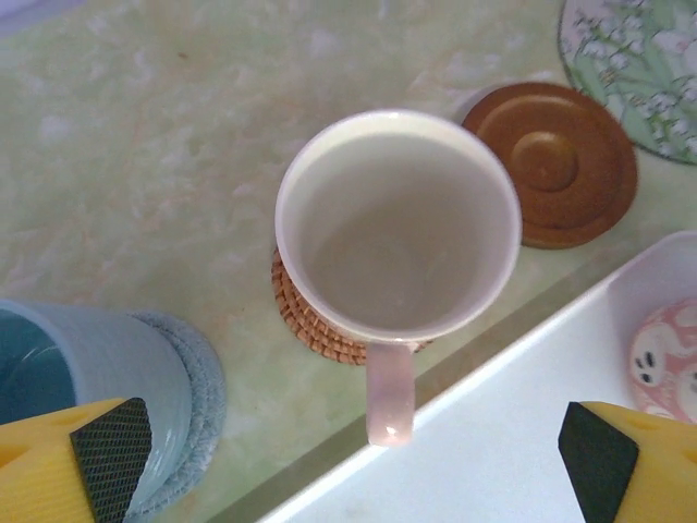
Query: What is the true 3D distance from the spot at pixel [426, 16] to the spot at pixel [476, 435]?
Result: 0.274 metres.
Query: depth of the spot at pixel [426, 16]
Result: 0.299 metres.
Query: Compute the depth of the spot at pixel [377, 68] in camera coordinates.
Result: 0.287 metres.
